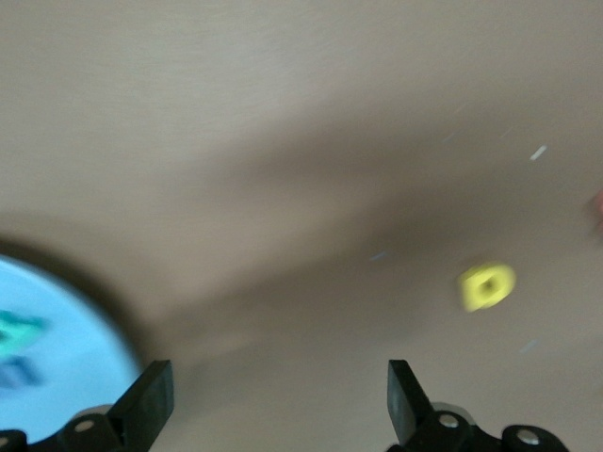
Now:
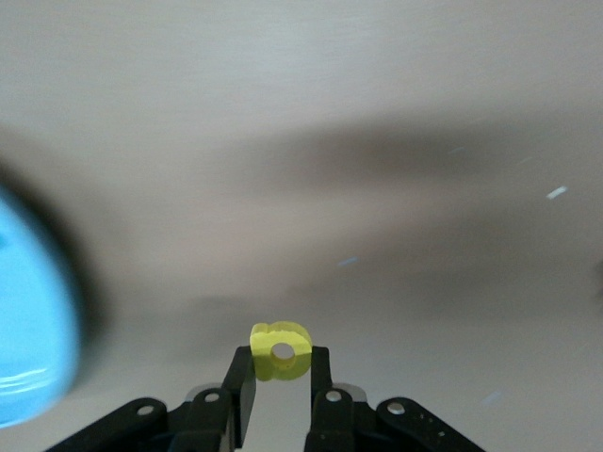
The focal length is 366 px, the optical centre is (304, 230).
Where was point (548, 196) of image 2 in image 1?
[532, 157]
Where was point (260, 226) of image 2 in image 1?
[293, 242]
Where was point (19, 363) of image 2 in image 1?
hidden
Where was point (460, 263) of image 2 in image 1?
[473, 232]
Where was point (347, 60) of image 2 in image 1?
[341, 80]
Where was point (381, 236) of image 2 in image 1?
[401, 225]
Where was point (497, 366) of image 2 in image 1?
[525, 316]
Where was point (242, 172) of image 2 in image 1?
[268, 197]
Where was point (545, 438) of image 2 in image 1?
[580, 369]
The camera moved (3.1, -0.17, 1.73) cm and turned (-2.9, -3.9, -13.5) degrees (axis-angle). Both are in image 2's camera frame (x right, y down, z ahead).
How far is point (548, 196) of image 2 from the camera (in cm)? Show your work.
Same point in image 1: (532, 157)
Lens distortion: small
With the camera's turn undone = (532, 157) rotated by (2.9, 3.9, 13.5) degrees = (584, 195)
Disparity in x = 584 - 548 = 36 px
Pixels from centre = 584 - 304 = 280 px
Depth = (focal length * move right - pixels from centre * move ahead) / disparity = (366 * 3.1 - 280 * 1.73) / 36 = (1134.6 - 484.4) / 36 = 650.2 / 36 = 18.1 cm
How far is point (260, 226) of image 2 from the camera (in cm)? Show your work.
Same point in image 1: (293, 242)
Lens distortion: small
With the camera's turn undone = (293, 242) rotated by (2.9, 3.9, 13.5) degrees = (317, 224)
Disparity in x = 317 - 260 = 57 px
Pixels from centre = 317 - 304 = 13 px
Depth = (focal length * move right - pixels from centre * move ahead) / disparity = (366 * 3.1 - 13 * 1.73) / 57 = (1134.6 - 22.49) / 57 = 1112.11 / 57 = 19.5 cm
